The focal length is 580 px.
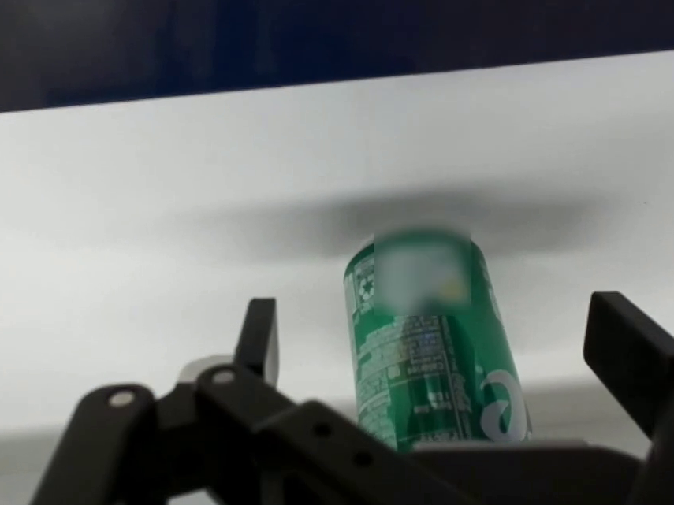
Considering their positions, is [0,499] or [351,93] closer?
[351,93]

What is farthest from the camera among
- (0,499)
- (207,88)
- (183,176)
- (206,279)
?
(0,499)

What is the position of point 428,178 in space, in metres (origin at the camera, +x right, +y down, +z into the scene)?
(0.032, -0.026, 0.201)

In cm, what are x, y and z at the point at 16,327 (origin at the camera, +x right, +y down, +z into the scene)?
(-14.4, 3.4, 25.4)

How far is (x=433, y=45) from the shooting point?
168mm

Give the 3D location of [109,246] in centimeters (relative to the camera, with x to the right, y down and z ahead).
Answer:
(-8.6, -0.2, 21.5)

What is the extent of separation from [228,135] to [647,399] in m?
0.134

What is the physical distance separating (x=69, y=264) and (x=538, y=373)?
25.6cm

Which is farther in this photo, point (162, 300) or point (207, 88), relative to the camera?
point (162, 300)

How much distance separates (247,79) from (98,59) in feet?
0.149

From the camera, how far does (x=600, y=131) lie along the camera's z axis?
0.625ft

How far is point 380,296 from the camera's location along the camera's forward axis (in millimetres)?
210

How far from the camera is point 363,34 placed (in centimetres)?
16.9

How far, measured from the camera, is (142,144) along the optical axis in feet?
0.586

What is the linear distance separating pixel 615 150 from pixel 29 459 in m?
0.398

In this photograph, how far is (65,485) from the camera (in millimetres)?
84

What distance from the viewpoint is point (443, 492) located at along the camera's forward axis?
2.99 inches

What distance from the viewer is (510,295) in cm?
26.4

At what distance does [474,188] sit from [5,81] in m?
0.154

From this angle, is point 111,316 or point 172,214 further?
point 111,316

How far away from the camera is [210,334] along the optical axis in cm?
27.0

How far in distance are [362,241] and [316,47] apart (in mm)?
82

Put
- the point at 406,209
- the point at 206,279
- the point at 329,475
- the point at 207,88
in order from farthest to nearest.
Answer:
the point at 206,279
the point at 406,209
the point at 207,88
the point at 329,475
